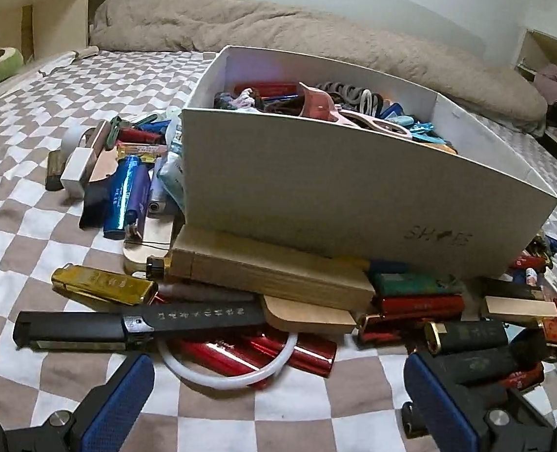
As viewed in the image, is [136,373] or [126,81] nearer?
[136,373]

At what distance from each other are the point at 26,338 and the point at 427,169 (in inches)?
9.76

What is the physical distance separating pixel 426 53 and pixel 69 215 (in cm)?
118.2

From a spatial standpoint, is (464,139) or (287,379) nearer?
(287,379)

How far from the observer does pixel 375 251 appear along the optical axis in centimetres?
20.6

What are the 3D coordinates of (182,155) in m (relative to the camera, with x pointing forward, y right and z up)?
(0.149, -0.049, 0.038)

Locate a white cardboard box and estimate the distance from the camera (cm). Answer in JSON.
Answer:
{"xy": [358, 188], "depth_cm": 16.9}

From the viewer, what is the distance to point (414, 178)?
6.48 inches

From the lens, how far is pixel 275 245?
0.620 feet

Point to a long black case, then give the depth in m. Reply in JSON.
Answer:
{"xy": [133, 322], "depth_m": 0.130}

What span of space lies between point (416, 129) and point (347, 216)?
8.05 inches

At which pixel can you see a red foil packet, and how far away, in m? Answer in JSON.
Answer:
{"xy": [309, 351], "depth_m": 0.154}

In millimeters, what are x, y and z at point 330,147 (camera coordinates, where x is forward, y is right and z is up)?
(150, 27, 41)

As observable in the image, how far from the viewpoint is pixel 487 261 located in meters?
0.225

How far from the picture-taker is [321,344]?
161 mm

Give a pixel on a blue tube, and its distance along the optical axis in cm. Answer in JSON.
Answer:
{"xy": [123, 193], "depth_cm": 21.4}

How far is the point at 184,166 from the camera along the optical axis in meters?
0.153

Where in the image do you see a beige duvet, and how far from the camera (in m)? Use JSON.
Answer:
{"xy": [279, 27], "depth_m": 0.870}

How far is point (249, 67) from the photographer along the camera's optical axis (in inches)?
13.49

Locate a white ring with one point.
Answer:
(226,376)

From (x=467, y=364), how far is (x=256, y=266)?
143mm

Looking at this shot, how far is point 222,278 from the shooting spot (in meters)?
0.160
